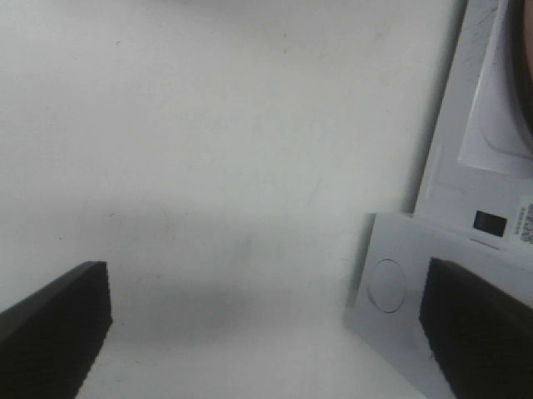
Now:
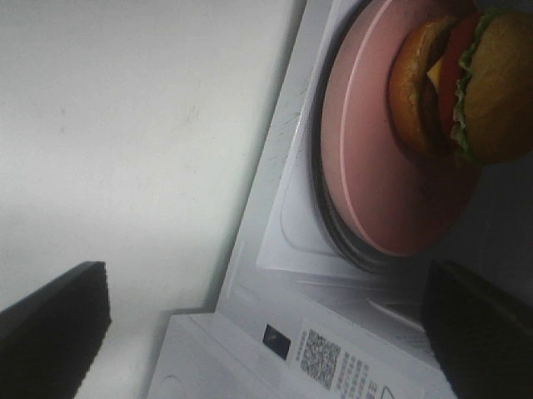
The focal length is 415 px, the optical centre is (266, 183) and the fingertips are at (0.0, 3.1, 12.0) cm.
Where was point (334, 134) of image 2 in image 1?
out of view
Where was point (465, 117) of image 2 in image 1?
out of view
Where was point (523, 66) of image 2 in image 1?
out of view
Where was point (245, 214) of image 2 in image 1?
[438, 122]
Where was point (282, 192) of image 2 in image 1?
[481, 91]
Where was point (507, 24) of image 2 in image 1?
out of view
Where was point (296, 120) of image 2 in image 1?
[493, 15]
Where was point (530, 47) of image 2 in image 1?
out of view
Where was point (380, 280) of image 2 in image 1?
out of view
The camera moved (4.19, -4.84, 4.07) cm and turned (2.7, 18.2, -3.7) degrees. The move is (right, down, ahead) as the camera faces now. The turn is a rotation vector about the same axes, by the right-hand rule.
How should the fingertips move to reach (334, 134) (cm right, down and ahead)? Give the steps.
Same point in image 1: out of view, so can't triangulate
Depth ~ 25.4 cm
Right of the camera = (x - centre x) * depth / focal length = (334 - 266) * 25.4 / 415 = 4.2 cm
Down from the camera = (y - centre y) * depth / focal length = (134 - 183) * 25.4 / 415 = -3.0 cm
Offset = (right, down, depth) - fingertips = (4.2, -3.0, 25.4) - (0.0, 3.1, 12.0) = (4.2, -6.1, 13.4) cm
Between the fingers? no
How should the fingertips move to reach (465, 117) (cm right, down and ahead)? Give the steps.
Same point in image 1: out of view, so can't triangulate
Depth ~ 27.1 cm
Right of the camera = (x - centre x) * depth / focal length = (465 - 266) * 27.1 / 415 = 13.0 cm
Down from the camera = (y - centre y) * depth / focal length = (117 - 183) * 27.1 / 415 = -4.3 cm
Offset = (right, down, depth) - fingertips = (13.0, -4.3, 27.1) - (0.0, 3.1, 12.0) = (13.0, -7.4, 15.1) cm
Between the fingers? no
